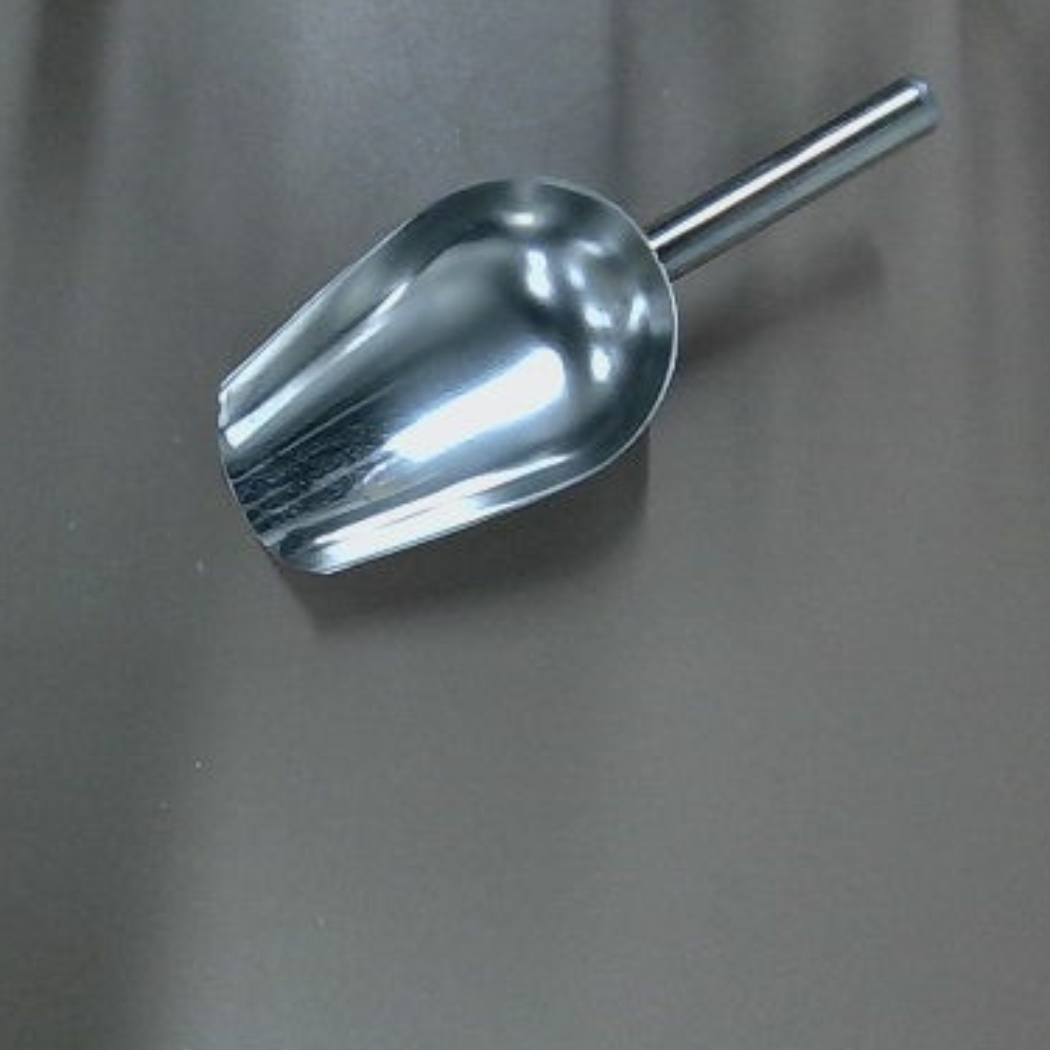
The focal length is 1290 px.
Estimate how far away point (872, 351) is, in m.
0.428
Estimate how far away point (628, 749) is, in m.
0.410
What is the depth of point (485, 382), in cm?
40.0
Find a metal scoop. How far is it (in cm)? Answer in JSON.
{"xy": [480, 359], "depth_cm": 40.0}
